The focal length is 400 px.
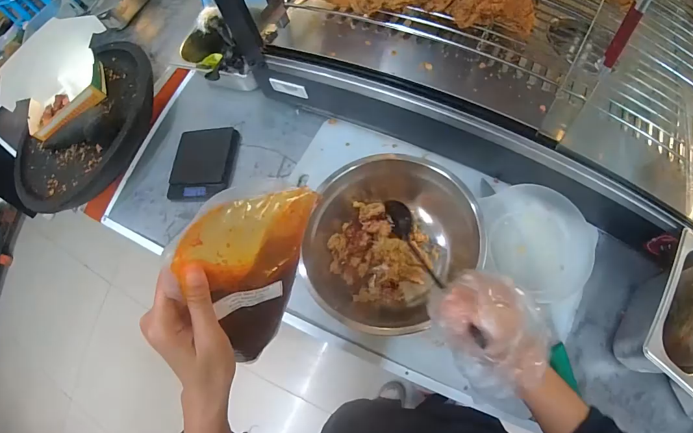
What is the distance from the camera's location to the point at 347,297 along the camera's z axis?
50.6 cm

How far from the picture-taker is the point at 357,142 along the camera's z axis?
1.976ft

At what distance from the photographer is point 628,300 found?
0.450m

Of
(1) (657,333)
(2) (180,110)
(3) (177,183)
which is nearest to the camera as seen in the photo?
(1) (657,333)

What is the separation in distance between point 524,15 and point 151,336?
0.490 m

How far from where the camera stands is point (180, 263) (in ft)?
0.756

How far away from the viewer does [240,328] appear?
0.306 meters

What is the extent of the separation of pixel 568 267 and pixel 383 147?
12.43 inches

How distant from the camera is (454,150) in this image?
21.54 inches

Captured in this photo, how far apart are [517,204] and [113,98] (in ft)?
2.399

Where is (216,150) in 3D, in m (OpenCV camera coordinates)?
(-0.207, -0.110, 0.617)

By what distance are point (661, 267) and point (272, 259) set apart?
503 millimetres

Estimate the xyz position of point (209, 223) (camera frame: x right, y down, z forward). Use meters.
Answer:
(-0.083, 0.002, 0.234)

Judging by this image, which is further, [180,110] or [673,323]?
[180,110]

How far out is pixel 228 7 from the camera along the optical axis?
439mm

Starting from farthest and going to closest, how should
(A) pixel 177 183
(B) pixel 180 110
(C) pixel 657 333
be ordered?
1. (B) pixel 180 110
2. (A) pixel 177 183
3. (C) pixel 657 333

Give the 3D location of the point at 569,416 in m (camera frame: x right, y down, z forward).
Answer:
(0.217, 0.187, 0.309)

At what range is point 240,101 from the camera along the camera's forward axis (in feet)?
2.206

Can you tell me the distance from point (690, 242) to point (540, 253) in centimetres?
20.9

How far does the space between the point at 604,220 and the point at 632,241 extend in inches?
2.71

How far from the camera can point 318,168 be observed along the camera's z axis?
589mm

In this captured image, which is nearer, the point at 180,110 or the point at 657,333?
the point at 657,333

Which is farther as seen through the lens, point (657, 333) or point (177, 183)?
point (177, 183)
